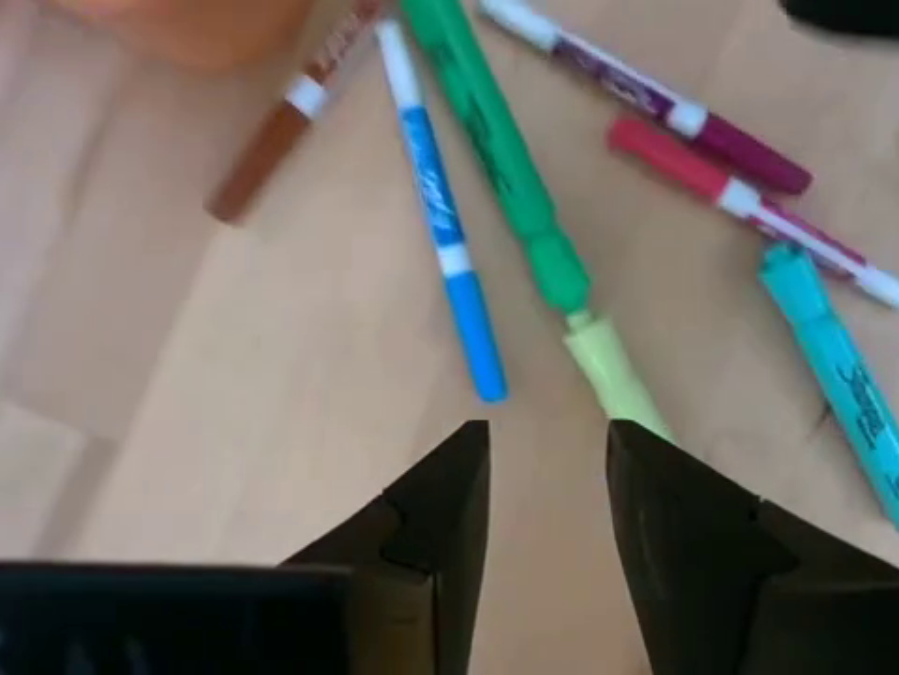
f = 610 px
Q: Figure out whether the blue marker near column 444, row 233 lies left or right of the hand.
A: left
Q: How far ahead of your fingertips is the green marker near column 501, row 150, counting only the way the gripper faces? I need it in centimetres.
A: Around 11.5 cm to go.
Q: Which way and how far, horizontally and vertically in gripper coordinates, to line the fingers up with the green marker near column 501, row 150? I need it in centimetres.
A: The gripper should go 0.3 cm left and 4.7 cm up.
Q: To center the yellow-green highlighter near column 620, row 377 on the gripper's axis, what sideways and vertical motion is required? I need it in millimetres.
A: You'd move 39 mm right and 27 mm down.
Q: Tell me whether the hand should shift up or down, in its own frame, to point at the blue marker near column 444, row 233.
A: In the gripper frame, pointing straight at the blue marker near column 444, row 233 requires the gripper to move up.
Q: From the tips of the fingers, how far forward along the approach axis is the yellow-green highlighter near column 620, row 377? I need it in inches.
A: Approx. 3.8 in.
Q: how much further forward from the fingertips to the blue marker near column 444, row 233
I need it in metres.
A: Approx. 0.107 m.
